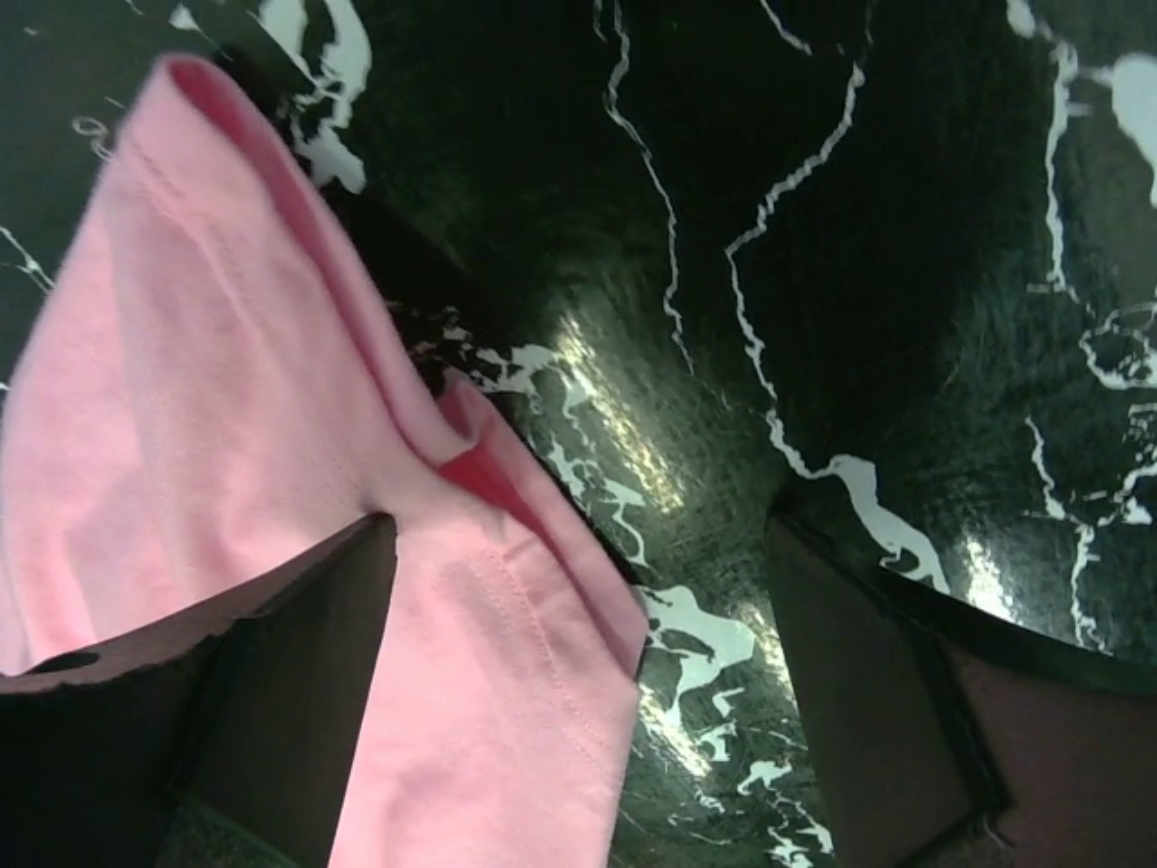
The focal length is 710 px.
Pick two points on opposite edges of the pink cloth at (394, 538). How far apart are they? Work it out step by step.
Real size ≈ 15.2 cm
Endpoints: (36, 327), (631, 678)
Apparent size = √((631 - 36)² + (678 - 327)²) = 691 px
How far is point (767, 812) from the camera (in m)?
0.22
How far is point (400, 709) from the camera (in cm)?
21.3
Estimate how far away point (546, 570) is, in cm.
16.1
